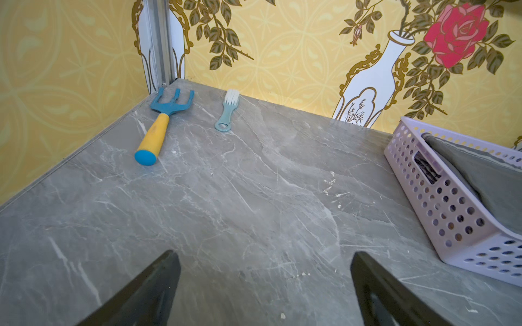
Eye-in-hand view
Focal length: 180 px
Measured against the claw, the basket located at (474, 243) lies right.
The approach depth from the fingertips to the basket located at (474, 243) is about 3.1 in.
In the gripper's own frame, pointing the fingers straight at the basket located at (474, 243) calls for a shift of 9.3 in right and 3.3 in down.
